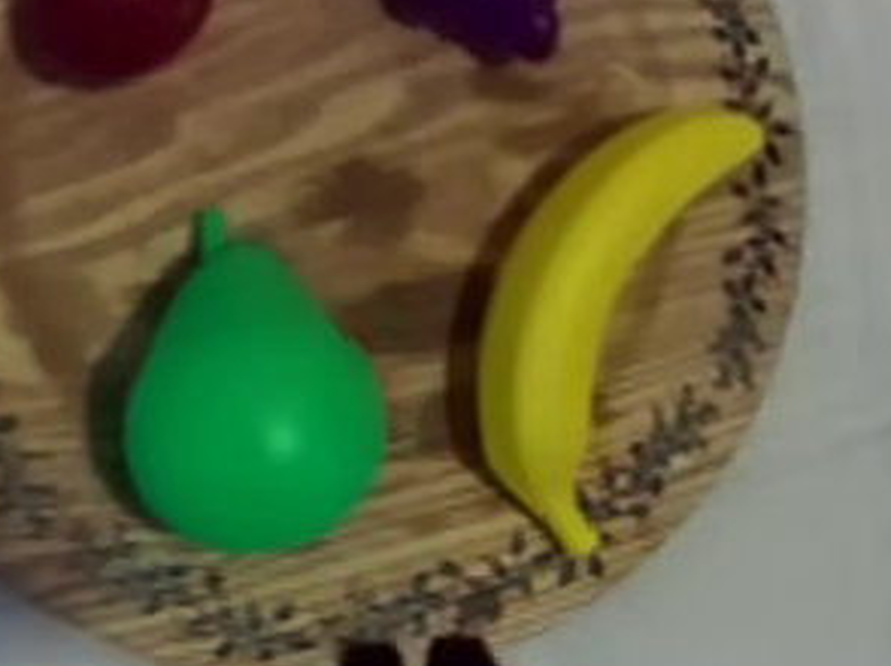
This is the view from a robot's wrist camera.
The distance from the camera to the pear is 12 inches.
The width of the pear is 3 inches.
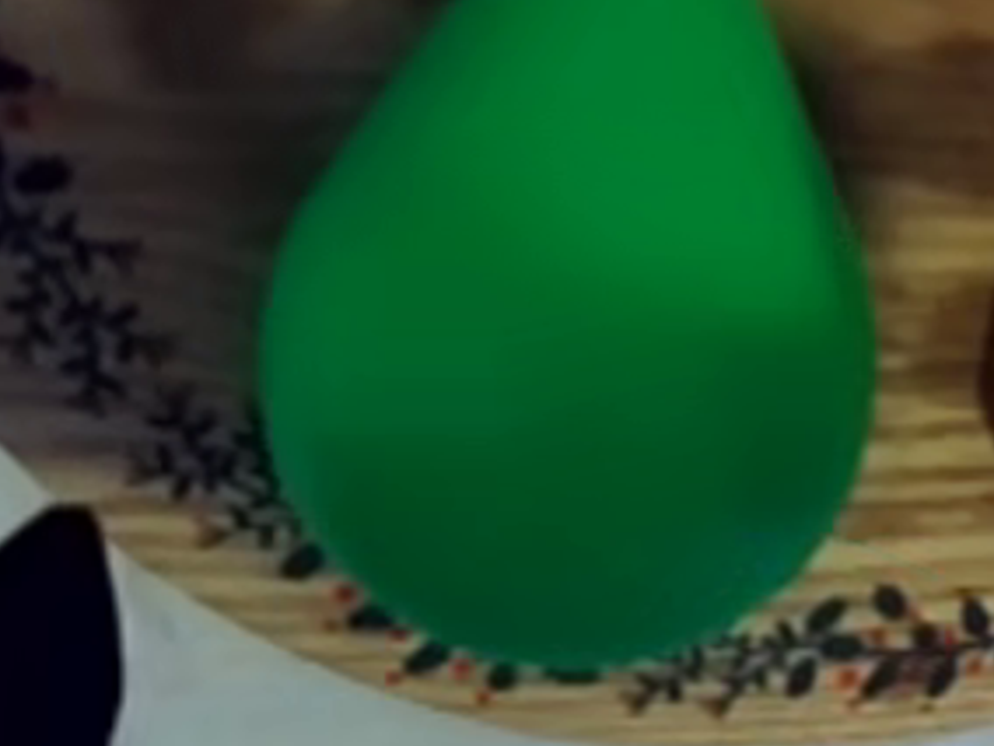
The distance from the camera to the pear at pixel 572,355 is 5 inches.
